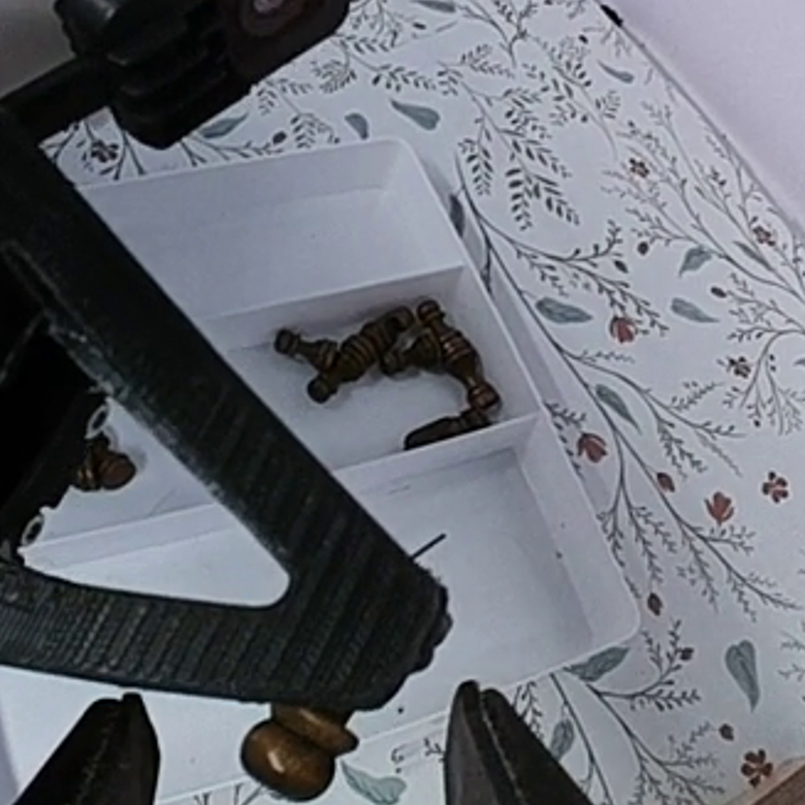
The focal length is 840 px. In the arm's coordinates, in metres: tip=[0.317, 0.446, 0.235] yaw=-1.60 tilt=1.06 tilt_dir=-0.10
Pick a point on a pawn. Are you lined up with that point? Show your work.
Pawn: at (294, 749)
Going straight down, the gripper lands at: (295, 731)
Error right in the picture ≈ -0.002 m
Error up in the picture ≈ -0.004 m
Picture right, in the arm's axes = (cos(yaw), sin(yaw)) = (cos(-1.60), sin(-1.60)) = (-0.029, -1.000)
Picture up, in the arm's axes = (-sin(yaw), cos(yaw)) = (1.000, -0.029)
Move = error right · picture right + error up · picture up = -0.002 · (-0.029, -1.000) + (-0.004) · (1.000, -0.029) = (-0.004, 0.002) m
New position = tip + move = (0.317, 0.446) + (-0.004, 0.002) = (0.313, 0.448) m
Distance to move = √((-0.004)² + 0.002²) = 0.004 m
Lined up (within 0.02 m)? 0.004 < 0.02, so yes
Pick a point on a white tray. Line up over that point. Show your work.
White tray: at (311, 240)
Going straight down, the gripper lands at: (295, 731)
Error right in the picture ≈ 0.040 m
Error up in the picture ≈ 0.255 m
Picture right, in the arm's axes = (cos(yaw), sin(yaw)) = (cos(-1.60), sin(-1.60)) = (-0.029, -1.000)
Picture up, in the arm's axes = (-sin(yaw), cos(yaw)) = (1.000, -0.029)
Move = error right · picture right + error up · picture up = 0.040 · (-0.029, -1.000) + 0.255 · (1.000, -0.029) = (0.254, -0.047) m
New position = tip + move = (0.317, 0.446) + (0.254, -0.047) = (0.571, 0.399) m
Distance to move = √(0.254² + (-0.047)²) = 0.258 m
Already lined up (within 0.02 m)? 0.258 ≥ 0.02, so no
